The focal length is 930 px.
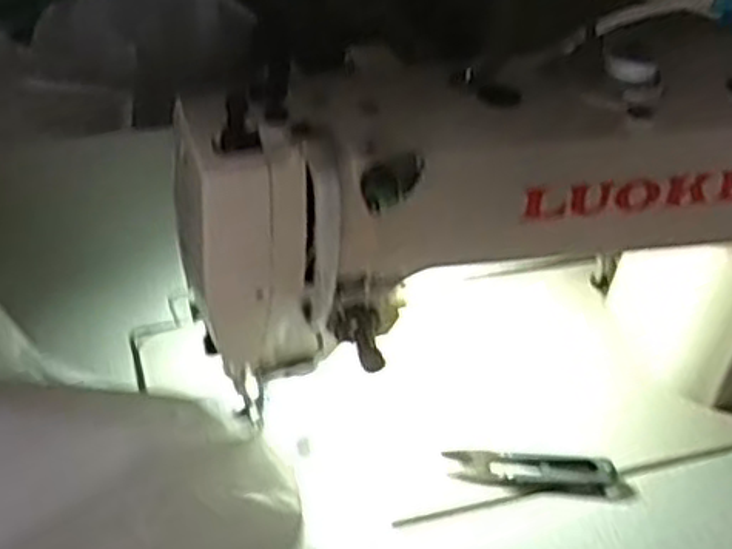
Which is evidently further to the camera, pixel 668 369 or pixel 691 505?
pixel 668 369

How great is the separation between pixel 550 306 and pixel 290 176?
15.51 inches

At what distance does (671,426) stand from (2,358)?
442mm

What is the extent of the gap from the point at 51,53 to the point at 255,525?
1600mm

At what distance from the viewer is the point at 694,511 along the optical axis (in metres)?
0.554

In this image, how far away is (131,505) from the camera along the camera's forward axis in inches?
13.94

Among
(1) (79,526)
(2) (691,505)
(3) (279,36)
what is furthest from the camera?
(3) (279,36)

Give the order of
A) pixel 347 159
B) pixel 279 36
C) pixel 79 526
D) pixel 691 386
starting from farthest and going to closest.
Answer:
pixel 279 36 > pixel 691 386 > pixel 347 159 > pixel 79 526

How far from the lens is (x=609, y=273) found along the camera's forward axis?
26.55 inches

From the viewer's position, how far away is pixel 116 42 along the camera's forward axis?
1711mm

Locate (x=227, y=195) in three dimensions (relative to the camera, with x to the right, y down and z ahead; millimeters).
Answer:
(-59, -33, 388)

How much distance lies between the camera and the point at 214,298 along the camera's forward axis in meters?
0.422

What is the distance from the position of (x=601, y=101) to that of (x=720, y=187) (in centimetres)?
8.1

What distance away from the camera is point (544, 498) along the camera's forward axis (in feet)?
1.792

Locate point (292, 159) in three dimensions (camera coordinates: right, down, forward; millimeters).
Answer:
(-31, -49, 392)

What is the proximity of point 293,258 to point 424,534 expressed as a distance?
0.192 m

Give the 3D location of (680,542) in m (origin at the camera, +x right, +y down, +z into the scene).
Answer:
(0.179, 0.153, 0.538)

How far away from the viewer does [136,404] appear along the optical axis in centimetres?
43.2

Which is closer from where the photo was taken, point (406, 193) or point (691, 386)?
point (406, 193)

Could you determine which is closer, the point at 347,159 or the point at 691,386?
the point at 347,159

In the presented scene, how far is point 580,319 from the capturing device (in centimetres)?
71.6

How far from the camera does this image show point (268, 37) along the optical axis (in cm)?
178.7

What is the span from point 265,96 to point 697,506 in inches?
13.94
